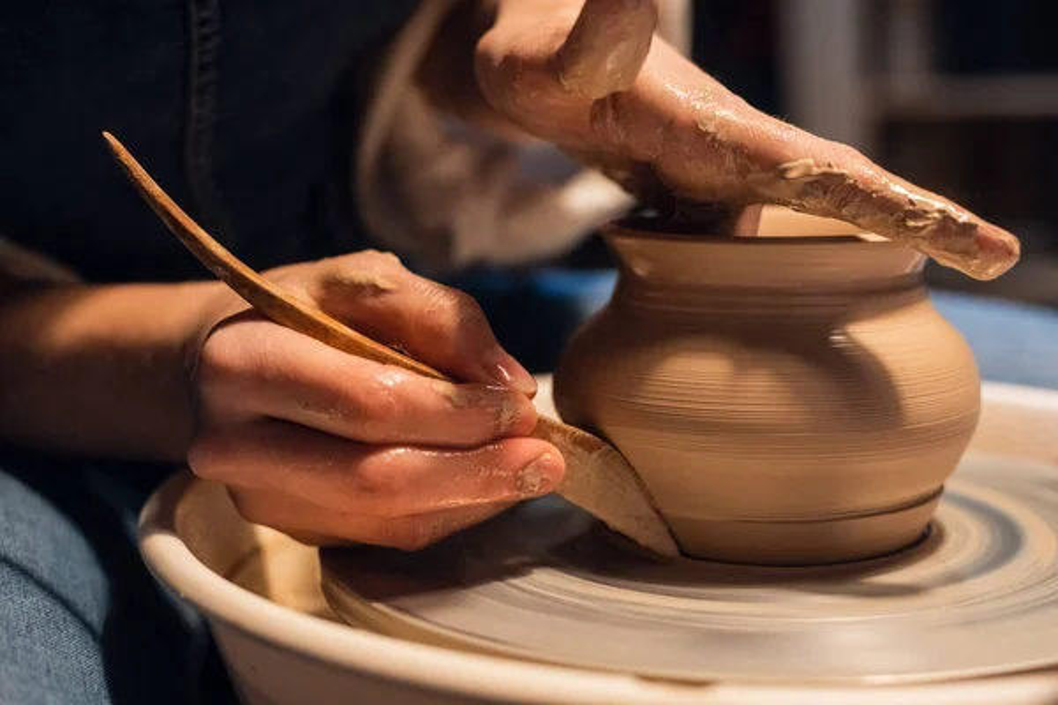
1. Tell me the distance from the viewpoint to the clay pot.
The camera is separated from the clay pot by 46.5 cm.
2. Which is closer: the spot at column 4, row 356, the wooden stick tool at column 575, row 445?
Between the spot at column 4, row 356 and the wooden stick tool at column 575, row 445, the one that comes first in depth is the wooden stick tool at column 575, row 445.
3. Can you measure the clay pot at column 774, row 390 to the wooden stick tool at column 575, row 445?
The Euclidean distance from the clay pot at column 774, row 390 to the wooden stick tool at column 575, row 445 measures 5.4 cm.
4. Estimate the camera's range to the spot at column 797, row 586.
By my estimate, the spot at column 797, row 586 is 46.8 cm from the camera.
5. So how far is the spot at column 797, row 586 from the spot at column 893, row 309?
The distance from the spot at column 797, row 586 to the spot at column 893, row 309 is 8.0 cm.
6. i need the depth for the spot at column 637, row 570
Measured from the camera, the spot at column 637, row 570 is 48.2 cm away.
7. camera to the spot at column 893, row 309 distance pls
From where the picture was taken, the spot at column 893, row 309 is about 48.4 cm away.
